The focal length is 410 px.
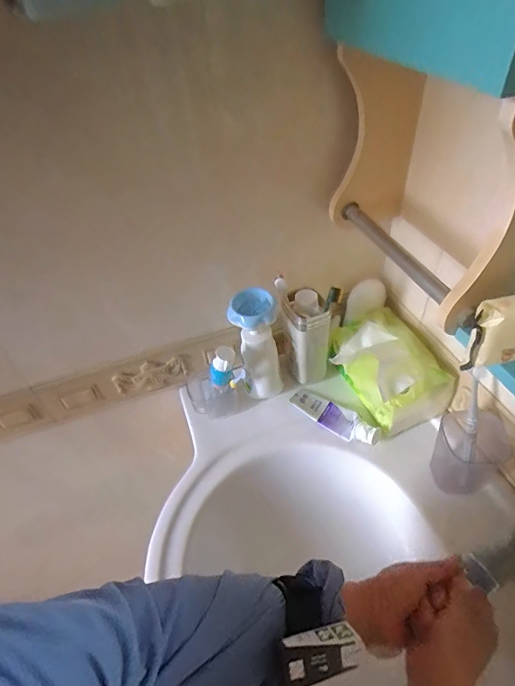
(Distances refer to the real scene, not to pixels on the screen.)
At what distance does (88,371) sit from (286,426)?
317 millimetres

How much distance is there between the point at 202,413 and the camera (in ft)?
2.100

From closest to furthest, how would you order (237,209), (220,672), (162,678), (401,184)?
1. (162,678)
2. (220,672)
3. (401,184)
4. (237,209)

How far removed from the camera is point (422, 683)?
1.161 feet

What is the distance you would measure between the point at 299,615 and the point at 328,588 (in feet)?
0.131

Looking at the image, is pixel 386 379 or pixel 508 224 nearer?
pixel 508 224

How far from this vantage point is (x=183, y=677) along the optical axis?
29.2 centimetres

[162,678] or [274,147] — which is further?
[274,147]

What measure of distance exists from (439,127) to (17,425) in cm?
72.2

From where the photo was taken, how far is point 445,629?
0.378m

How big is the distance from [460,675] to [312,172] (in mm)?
595

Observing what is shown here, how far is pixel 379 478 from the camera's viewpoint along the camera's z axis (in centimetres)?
59.8

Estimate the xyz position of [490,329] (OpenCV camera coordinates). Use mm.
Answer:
(193, -11, 337)

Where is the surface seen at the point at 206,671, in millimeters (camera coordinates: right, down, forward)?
(-38, 244, 303)

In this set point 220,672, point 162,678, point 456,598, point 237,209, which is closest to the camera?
point 162,678

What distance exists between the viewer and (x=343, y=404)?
0.658m

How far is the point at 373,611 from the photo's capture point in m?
0.399

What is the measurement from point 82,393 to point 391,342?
0.487 m

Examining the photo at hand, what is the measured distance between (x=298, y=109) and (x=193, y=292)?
29.2cm

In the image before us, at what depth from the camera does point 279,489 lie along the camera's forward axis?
61.2 centimetres

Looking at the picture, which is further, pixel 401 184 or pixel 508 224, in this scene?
pixel 401 184

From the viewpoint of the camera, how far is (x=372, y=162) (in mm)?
508

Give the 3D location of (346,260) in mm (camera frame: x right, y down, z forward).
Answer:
(143, -133, 653)
